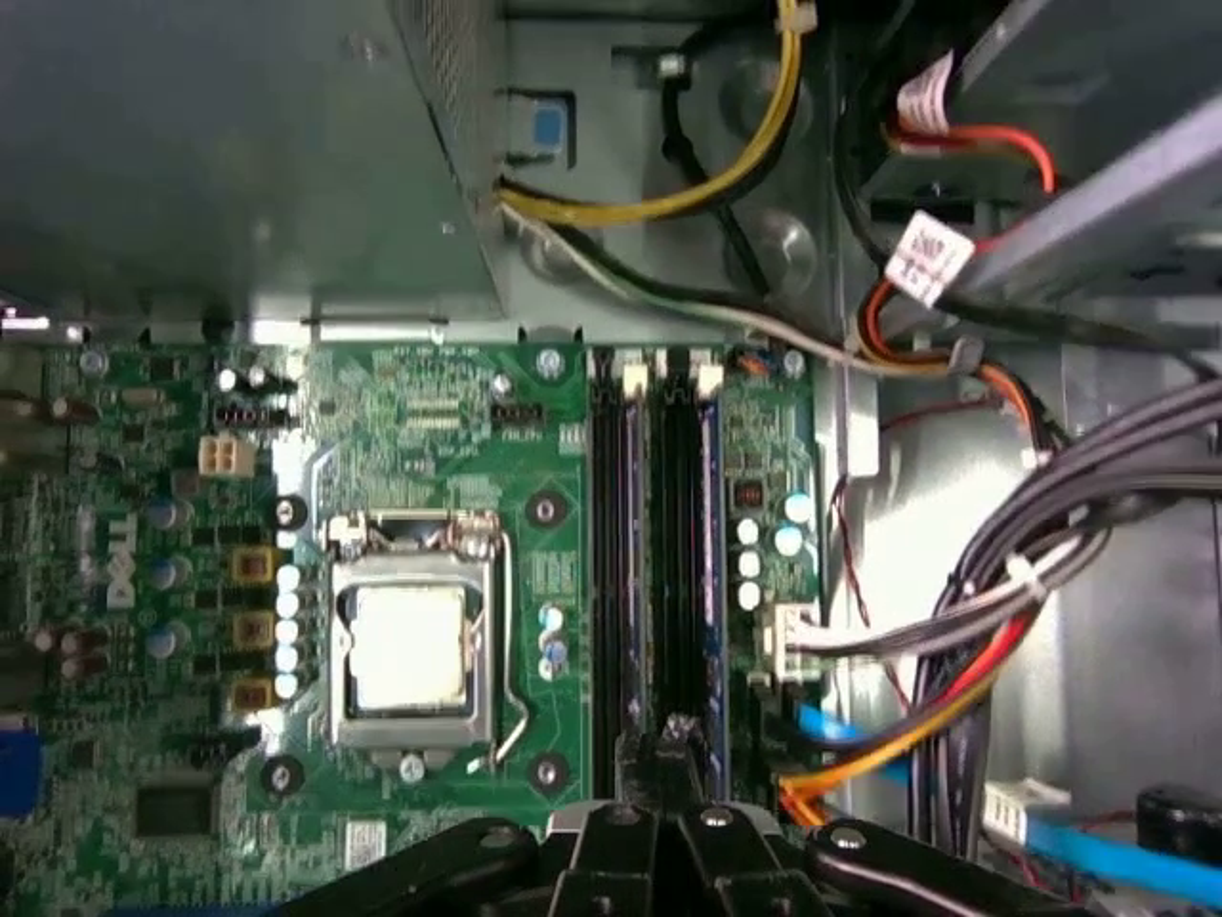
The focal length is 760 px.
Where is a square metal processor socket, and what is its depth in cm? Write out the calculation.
Location: (413, 640)
Endpoints: (408, 585), (408, 709)
Span in pixels = 709 − 585 = 124 px
Real span ≈ 3.5 cm
Depth = focal length × real span / span in pixels = 760 × 3.5 / 124 = 21.5 cm
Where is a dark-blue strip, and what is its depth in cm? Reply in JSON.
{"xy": [711, 554], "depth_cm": 20.4}
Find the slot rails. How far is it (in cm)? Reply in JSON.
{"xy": [611, 554], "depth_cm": 21.8}
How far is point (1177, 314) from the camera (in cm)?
19.0
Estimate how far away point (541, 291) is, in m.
0.24
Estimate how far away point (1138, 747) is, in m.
0.24
